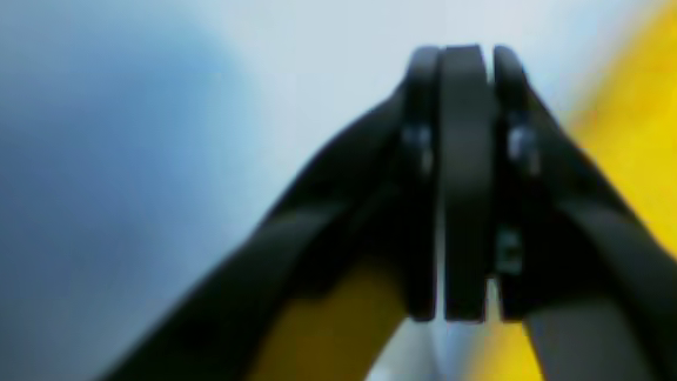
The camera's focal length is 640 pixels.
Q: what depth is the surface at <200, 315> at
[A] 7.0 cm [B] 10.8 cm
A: [A]
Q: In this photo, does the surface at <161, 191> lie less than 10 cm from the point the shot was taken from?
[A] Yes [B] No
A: [B]
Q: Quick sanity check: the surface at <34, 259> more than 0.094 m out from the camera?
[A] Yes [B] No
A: [A]
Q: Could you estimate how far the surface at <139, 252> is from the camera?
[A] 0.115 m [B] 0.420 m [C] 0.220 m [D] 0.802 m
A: [C]
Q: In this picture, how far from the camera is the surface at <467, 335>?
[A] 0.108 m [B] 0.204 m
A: [B]
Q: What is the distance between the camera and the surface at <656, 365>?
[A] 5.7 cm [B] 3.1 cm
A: [A]
